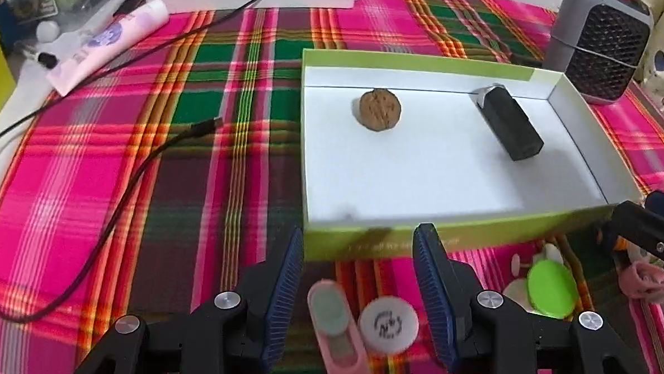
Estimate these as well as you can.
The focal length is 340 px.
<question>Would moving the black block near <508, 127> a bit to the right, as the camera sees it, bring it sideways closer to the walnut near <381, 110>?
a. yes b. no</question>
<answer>b.</answer>
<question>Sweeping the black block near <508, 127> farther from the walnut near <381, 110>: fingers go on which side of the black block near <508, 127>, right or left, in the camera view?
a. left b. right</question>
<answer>a.</answer>
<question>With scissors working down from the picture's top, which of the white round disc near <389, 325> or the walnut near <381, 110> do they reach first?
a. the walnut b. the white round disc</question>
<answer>a.</answer>
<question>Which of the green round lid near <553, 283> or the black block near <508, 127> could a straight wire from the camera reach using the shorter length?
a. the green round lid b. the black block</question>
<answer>a.</answer>
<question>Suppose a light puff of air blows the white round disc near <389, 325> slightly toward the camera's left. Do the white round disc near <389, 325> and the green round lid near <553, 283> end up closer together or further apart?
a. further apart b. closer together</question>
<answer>a.</answer>
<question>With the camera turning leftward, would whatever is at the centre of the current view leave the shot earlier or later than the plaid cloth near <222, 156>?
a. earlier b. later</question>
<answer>a.</answer>
